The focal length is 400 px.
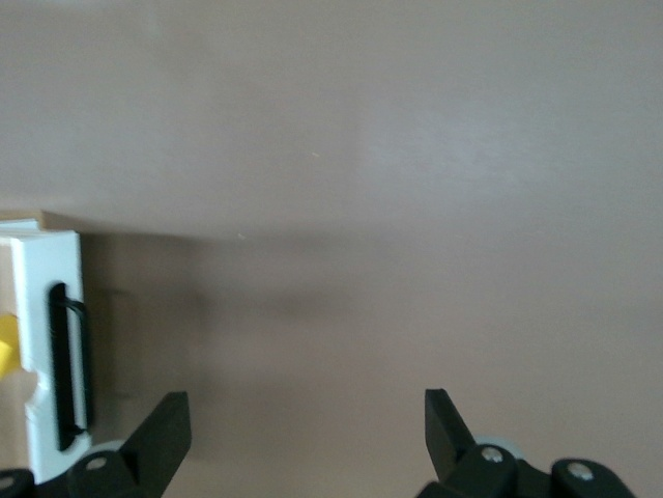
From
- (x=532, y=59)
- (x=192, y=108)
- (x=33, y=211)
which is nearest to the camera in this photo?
(x=532, y=59)

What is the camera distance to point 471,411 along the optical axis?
57.0 centimetres

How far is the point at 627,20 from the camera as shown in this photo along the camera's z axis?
0.472 m

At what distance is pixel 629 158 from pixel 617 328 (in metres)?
0.221

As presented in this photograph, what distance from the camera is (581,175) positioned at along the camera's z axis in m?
0.505

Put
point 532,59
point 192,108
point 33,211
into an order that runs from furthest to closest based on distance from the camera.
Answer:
point 33,211
point 192,108
point 532,59

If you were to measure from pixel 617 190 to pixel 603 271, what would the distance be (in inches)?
4.13

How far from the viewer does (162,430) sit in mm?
125

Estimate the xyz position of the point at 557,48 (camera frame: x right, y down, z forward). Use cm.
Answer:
(27.4, -24.8, 48.6)

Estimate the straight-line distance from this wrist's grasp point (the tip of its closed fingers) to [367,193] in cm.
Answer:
40.6

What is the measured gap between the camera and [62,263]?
0.464m

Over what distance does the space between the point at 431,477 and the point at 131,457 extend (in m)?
0.591

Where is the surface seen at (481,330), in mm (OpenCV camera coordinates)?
(203, 110, 551)

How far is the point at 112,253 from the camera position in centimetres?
60.2

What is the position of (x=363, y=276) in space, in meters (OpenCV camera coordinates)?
(0.040, 0.036, 0.560)

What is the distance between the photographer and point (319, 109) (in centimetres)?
53.3

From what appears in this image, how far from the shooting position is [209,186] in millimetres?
568

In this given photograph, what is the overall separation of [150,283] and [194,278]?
0.232 ft

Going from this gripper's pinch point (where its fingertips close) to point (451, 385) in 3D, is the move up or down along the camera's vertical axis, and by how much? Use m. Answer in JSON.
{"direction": "down", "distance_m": 0.132}

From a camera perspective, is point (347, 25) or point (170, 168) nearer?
point (347, 25)

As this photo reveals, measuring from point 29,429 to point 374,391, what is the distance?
0.424 m

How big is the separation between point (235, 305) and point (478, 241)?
0.354 m

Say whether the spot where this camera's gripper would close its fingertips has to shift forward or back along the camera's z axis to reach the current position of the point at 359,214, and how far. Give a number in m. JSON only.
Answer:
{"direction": "forward", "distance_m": 0.384}

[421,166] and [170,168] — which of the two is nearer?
[421,166]

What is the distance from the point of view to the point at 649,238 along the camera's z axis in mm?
506

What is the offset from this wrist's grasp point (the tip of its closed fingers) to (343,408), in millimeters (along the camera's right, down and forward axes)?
(25, 174, 430)
